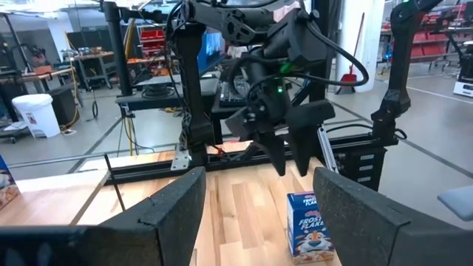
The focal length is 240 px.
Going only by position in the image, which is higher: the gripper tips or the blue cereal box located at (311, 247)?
the gripper tips
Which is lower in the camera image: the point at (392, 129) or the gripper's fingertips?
the gripper's fingertips
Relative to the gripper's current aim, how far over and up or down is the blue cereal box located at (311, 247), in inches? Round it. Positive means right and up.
(4, -10)
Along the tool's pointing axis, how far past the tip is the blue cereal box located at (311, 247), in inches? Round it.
8
